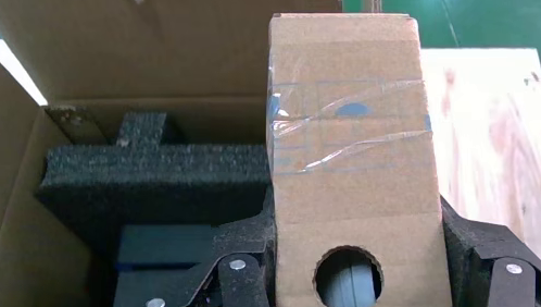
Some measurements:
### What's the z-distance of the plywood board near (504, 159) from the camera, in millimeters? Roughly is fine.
Approx. 1210 mm

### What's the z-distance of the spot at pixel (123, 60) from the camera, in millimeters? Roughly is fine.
Approx. 426 mm

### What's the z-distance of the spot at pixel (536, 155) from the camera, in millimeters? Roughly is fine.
Approx. 1214 mm

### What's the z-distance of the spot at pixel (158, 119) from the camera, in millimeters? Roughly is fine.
Approx. 460 mm

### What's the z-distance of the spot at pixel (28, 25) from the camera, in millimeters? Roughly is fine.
Approx. 399 mm

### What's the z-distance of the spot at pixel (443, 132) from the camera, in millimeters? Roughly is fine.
Approx. 1268 mm

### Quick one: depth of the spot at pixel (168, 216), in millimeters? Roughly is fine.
Approx. 467 mm

